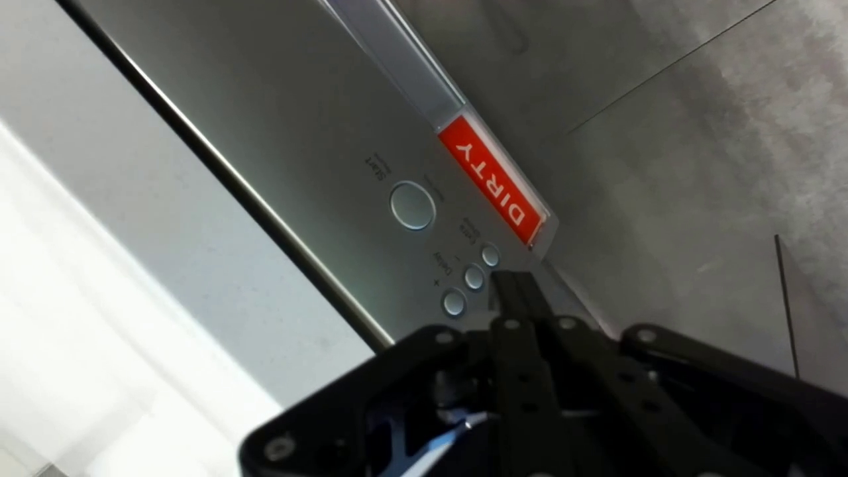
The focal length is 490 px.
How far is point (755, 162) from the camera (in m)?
0.82
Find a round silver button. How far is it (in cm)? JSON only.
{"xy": [412, 206], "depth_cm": 20.5}
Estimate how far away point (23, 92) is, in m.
0.14
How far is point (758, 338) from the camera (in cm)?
95.7
